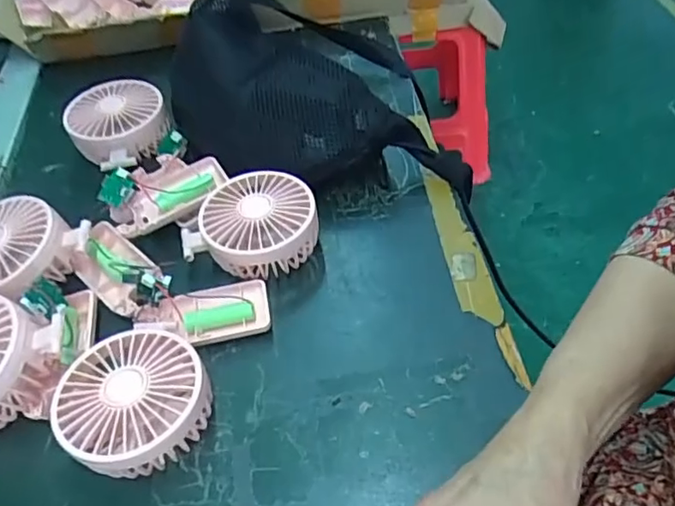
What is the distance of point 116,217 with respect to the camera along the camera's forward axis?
48.7 cm

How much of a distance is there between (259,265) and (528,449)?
9.76 inches

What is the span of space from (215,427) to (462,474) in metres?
0.185

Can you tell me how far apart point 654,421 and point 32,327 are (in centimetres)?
40.3

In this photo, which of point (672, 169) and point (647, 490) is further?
point (672, 169)

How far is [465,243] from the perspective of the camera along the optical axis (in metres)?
0.454

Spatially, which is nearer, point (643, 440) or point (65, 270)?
point (643, 440)

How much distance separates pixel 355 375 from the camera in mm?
389

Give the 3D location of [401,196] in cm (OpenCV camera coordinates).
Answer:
(5.6, -4.9, 50.2)

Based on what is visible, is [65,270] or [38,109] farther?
[38,109]

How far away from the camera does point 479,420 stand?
35.6 centimetres

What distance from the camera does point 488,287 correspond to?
42.2 centimetres

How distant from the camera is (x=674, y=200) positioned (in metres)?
0.351

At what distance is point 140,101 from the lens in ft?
1.857

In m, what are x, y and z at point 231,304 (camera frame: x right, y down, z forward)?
(-0.075, 0.037, 0.420)

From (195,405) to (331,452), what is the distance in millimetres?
87

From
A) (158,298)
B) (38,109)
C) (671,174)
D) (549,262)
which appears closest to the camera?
(158,298)

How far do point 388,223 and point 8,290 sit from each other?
281mm

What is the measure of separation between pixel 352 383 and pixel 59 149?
39.9 cm

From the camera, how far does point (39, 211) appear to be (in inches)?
17.80

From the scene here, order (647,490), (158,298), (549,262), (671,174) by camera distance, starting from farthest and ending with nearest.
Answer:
(671,174)
(549,262)
(158,298)
(647,490)

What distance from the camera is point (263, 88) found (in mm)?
493

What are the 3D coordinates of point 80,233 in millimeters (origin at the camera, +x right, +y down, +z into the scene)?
(-189, -14, 448)
